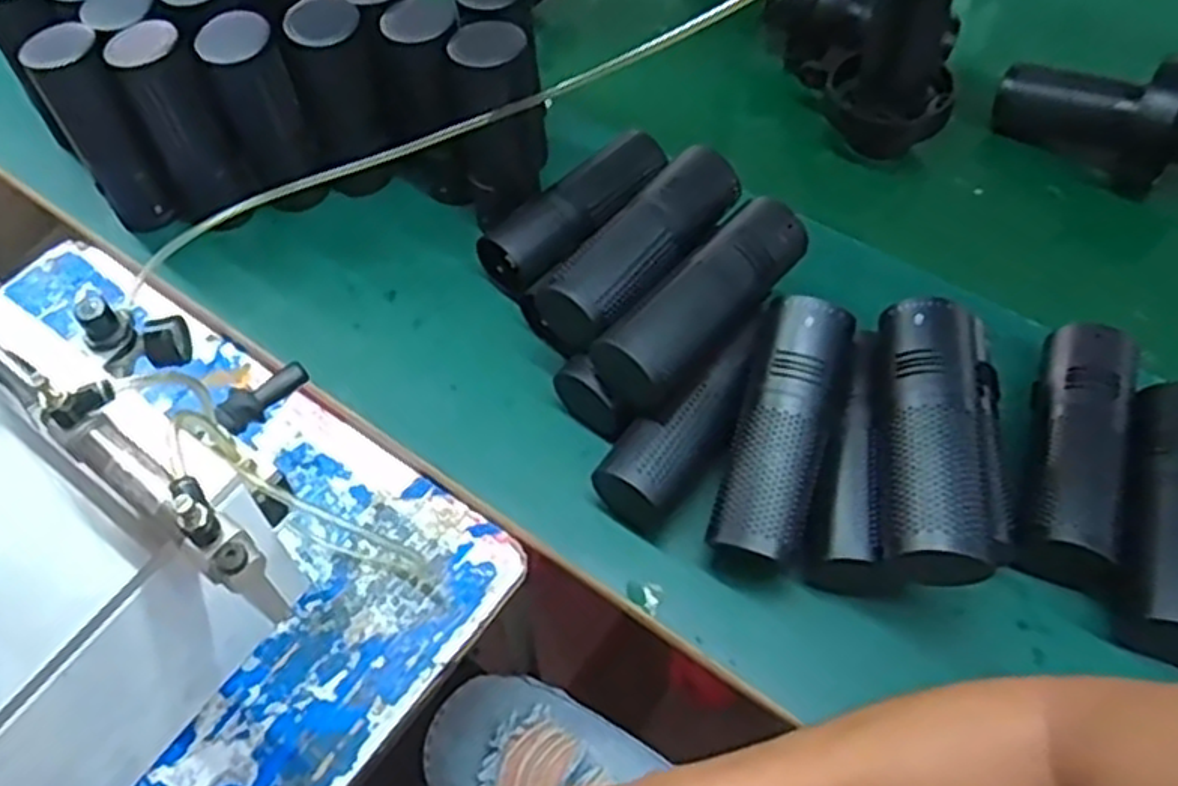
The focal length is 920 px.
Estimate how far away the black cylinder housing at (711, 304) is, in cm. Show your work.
Edge pixels: (790, 210), (608, 393)
True span ≈ 16.8 cm
Apparent span = √((790 − 608)² + (393 − 210)²) = 258 px
Distance from the camera = focal length × true span / apparent span = 920 × 16.8 / 258 = 59.9 cm
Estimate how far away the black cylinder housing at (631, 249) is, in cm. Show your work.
Edge pixels: (540, 335), (727, 162)
True span ≈ 17.4 cm
Apparent span = √((727 − 540)² + (335 − 162)²) = 255 px
Distance from the camera = focal length × true span / apparent span = 920 × 17.4 / 255 = 62.8 cm
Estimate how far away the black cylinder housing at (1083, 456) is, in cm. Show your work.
Edge pixels: (1093, 324), (1063, 585)
True span ≈ 16.5 cm
Apparent span = √((1093 − 1063)² + (585 − 324)²) = 263 px
Distance from the camera = focal length × true span / apparent span = 920 × 16.5 / 263 = 57.7 cm
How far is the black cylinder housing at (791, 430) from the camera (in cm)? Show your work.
Edge pixels: (820, 298), (747, 565)
True span ≈ 17.2 cm
Apparent span = √((820 − 747)² + (565 − 298)²) = 277 px
Distance from the camera = focal length × true span / apparent span = 920 × 17.2 / 277 = 57.1 cm
